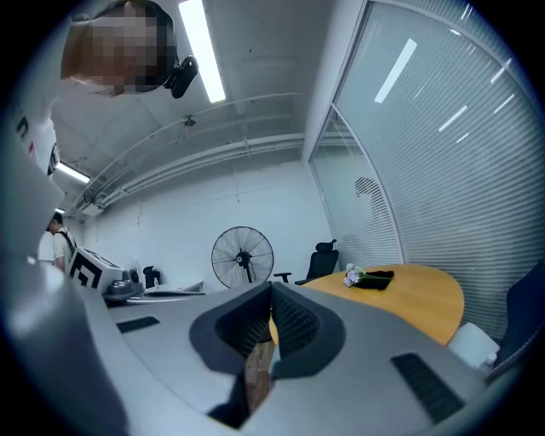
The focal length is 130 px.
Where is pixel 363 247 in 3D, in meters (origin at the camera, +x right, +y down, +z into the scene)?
(0.958, 0.323, 1.191)

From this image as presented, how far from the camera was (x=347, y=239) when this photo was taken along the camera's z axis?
1.480 meters

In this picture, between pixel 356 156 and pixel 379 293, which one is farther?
pixel 356 156

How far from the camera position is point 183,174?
2378mm

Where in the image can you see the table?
(409,294)

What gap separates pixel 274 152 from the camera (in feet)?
8.384

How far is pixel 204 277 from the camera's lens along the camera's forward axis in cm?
190.5

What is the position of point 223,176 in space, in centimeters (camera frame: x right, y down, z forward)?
(-100.3, -80.9, 237.0)

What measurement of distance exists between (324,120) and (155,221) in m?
3.476

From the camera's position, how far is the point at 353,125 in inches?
36.34

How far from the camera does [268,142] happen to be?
202.2cm

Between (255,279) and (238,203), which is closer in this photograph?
(255,279)

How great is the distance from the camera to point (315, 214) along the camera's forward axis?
7.099 ft

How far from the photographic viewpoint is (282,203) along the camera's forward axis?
2234 millimetres

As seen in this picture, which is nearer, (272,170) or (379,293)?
(379,293)

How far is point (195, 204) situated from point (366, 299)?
8.843 feet

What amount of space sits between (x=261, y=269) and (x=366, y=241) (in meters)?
1.218

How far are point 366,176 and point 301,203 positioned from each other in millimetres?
1306
